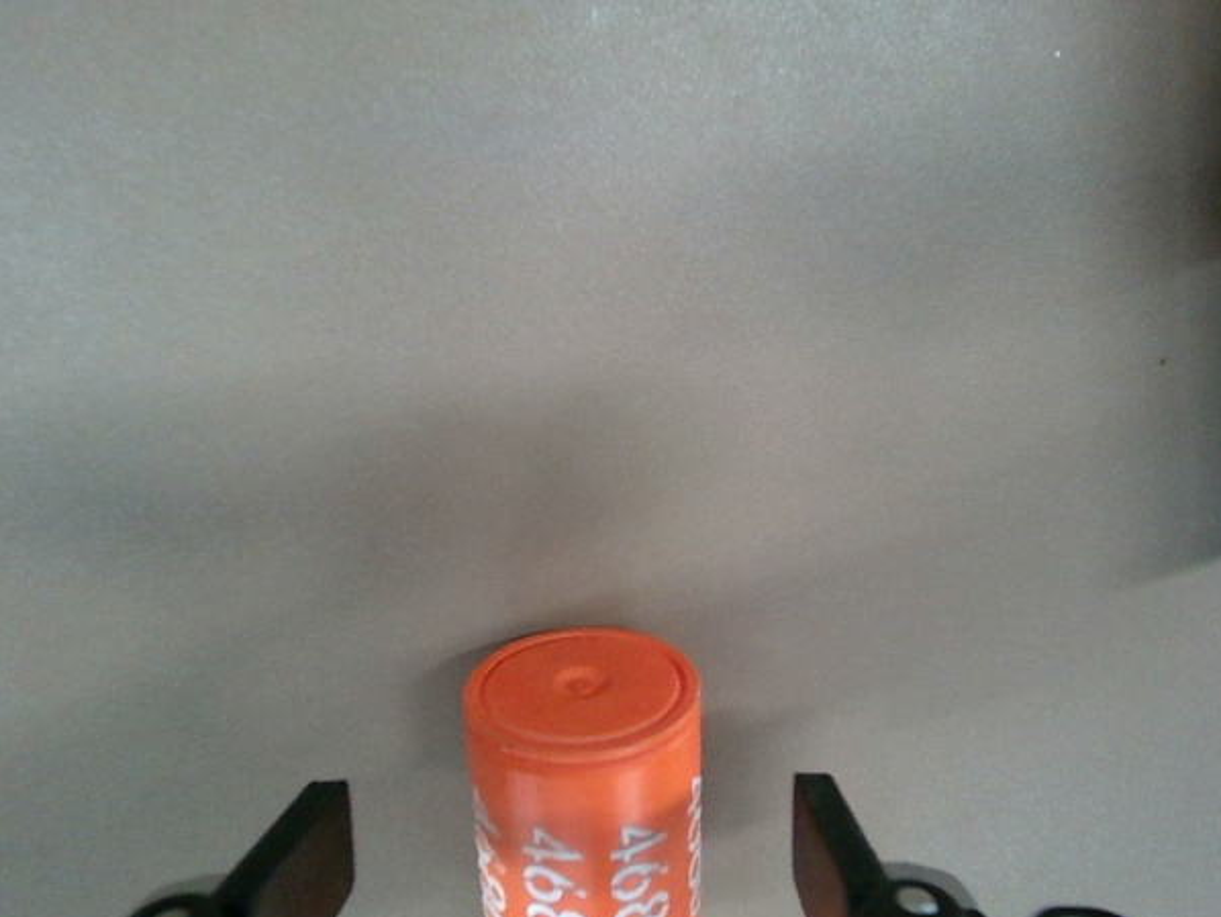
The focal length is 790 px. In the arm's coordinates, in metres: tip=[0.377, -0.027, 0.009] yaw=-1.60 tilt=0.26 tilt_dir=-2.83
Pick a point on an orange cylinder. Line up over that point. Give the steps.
Orange cylinder: at (580, 715)
Going straight down, the gripper lands at: (575, 798)
Offset right in the picture ≈ 0.002 m
Offset up in the picture ≈ 0.027 m
Picture right, in the arm's axes = (cos(yaw), sin(yaw)) = (cos(-1.60), sin(-1.60)) = (-0.029, -1.000)
Picture up, in the arm's axes = (-sin(yaw), cos(yaw)) = (1.000, -0.029)
Move = offset right * picture right + offset up * picture up = 0.002 * (-0.029, -1.000) + 0.027 * (1.000, -0.029) = (0.027, -0.003) m
Target = tip + move = (0.377, -0.027) + (0.027, -0.003) = (0.404, -0.030) m
Length of the move = sqrt(0.027^2 + (-0.003)^2) = 0.027 m
Lined up before the move (within 0.02 m)? 0.027 >= 0.02, so no
